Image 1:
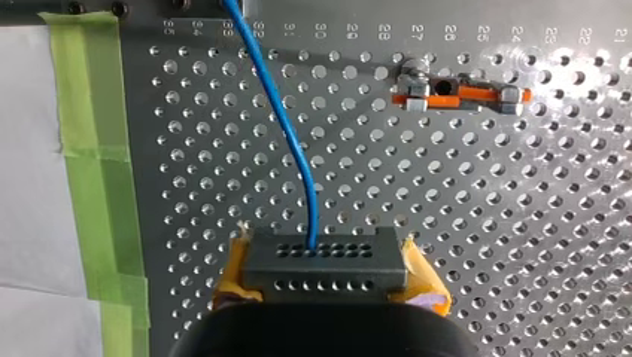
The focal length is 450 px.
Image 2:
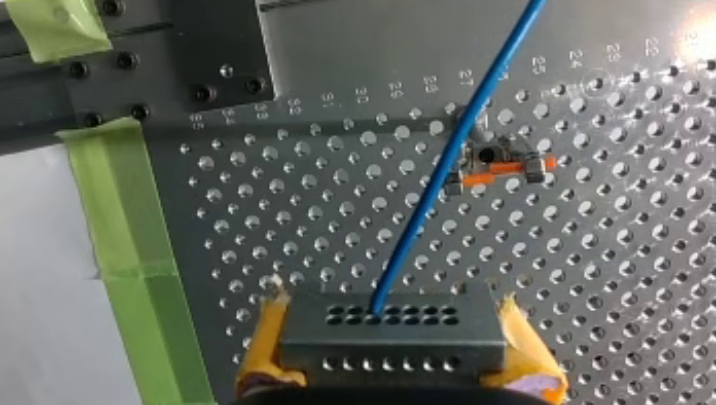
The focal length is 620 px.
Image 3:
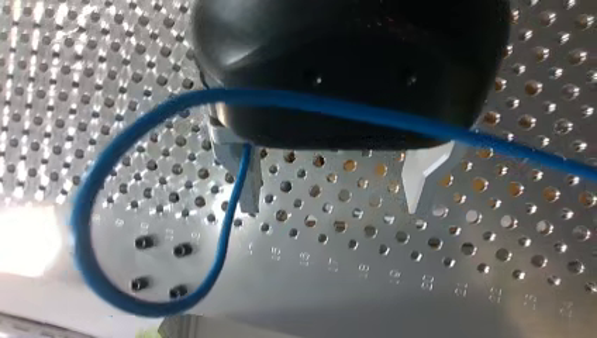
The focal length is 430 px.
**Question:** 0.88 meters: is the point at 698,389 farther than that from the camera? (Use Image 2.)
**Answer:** Nope.

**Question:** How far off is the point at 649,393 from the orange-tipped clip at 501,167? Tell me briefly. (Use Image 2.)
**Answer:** Approximately 0.262 meters.

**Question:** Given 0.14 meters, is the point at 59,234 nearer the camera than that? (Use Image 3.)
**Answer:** Nope.

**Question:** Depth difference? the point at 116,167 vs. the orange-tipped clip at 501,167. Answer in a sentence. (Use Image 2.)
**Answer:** The point at 116,167 is farther by 0.187 meters.

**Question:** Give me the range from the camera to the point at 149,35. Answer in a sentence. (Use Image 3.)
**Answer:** That's 0.306 meters.

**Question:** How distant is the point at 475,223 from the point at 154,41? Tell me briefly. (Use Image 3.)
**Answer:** Somewhere around 0.249 meters.

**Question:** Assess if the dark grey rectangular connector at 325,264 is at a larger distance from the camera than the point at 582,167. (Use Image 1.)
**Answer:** Nope.

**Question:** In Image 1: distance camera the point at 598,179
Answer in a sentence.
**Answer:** The point at 598,179 sits about 0.295 meters away.

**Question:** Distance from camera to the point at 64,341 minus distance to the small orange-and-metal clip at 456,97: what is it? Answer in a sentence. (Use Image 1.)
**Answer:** The point at 64,341 sits 0.246 meters further back.

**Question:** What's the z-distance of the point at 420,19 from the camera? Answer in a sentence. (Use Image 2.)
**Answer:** The camera is 0.346 meters from the point at 420,19.

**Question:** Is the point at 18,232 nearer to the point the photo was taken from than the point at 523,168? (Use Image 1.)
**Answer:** Nope.

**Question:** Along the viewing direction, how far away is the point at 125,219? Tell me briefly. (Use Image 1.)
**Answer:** Around 0.339 meters.

